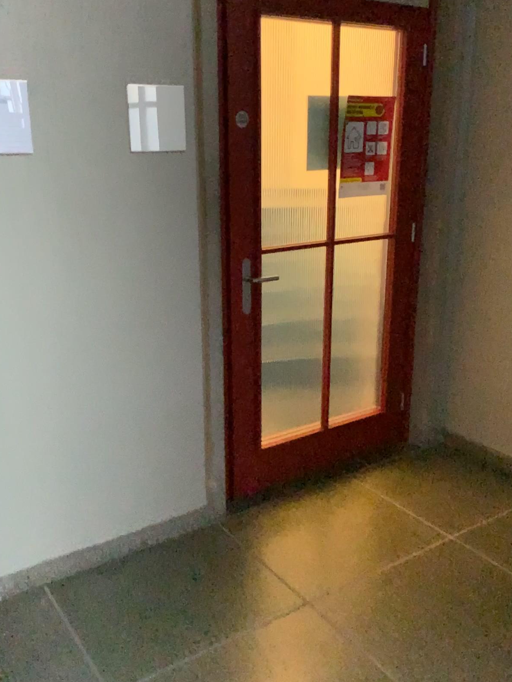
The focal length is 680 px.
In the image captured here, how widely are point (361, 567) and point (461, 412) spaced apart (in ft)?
4.08

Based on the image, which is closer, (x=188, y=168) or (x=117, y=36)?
(x=117, y=36)

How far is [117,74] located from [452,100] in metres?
1.69

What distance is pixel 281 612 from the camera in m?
2.32

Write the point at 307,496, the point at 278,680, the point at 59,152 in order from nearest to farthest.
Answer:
the point at 278,680, the point at 59,152, the point at 307,496

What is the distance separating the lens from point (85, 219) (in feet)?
7.46

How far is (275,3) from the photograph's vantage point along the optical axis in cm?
255

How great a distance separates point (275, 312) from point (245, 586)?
1.08 m

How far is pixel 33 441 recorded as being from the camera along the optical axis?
2.35 meters

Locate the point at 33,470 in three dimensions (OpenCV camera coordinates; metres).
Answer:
(-0.77, 0.45, 2.38)

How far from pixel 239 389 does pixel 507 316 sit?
4.29 feet

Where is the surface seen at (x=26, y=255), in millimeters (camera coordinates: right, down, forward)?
(-738, -278, 2193)

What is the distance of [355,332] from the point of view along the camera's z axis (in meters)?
3.19

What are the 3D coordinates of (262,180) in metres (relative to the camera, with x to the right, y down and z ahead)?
(0.02, -0.64, 2.71)

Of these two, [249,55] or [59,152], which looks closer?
[59,152]

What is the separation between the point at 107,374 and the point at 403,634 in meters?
1.32

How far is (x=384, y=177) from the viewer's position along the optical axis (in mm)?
3066

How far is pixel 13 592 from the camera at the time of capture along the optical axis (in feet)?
7.95

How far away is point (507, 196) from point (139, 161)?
1686mm

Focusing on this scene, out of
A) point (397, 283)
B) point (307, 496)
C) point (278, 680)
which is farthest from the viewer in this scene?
point (397, 283)

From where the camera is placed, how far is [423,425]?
11.7ft

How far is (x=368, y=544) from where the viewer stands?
2.70 meters

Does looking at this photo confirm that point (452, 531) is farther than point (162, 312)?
Yes
